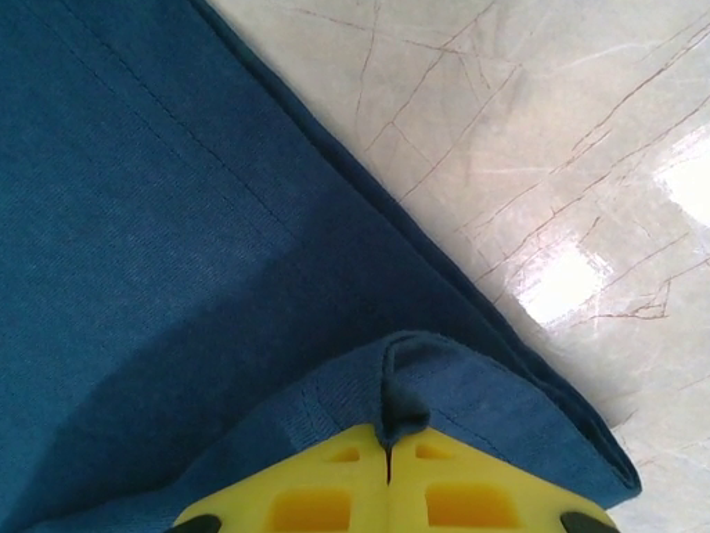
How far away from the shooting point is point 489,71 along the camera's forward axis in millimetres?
107

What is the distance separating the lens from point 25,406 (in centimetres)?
16.2

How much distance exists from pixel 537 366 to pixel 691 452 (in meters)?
0.054

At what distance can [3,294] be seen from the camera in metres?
0.144

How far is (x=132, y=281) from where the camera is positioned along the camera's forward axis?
0.454ft

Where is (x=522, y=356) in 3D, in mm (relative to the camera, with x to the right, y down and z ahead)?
(42, 22, 135)

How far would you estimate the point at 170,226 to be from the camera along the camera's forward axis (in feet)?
0.427

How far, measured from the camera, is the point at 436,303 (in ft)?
0.429

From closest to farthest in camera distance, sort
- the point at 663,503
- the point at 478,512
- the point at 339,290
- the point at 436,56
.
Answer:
the point at 478,512, the point at 436,56, the point at 339,290, the point at 663,503

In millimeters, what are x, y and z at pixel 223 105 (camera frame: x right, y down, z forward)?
(-28, -34, 116)

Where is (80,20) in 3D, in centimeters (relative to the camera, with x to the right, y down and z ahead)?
(-5.6, -5.1, 11.1)

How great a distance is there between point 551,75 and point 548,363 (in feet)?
0.234

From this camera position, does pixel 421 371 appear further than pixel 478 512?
Yes

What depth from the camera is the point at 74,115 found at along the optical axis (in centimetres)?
12.0

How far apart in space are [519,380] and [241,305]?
0.070 metres

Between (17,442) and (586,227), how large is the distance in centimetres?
17.3

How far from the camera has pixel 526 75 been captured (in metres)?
0.106

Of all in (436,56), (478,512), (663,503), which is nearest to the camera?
(478,512)

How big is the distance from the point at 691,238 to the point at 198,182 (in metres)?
0.112

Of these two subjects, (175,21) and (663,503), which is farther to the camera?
(663,503)

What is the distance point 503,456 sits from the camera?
0.137 metres

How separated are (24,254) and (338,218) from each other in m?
0.080
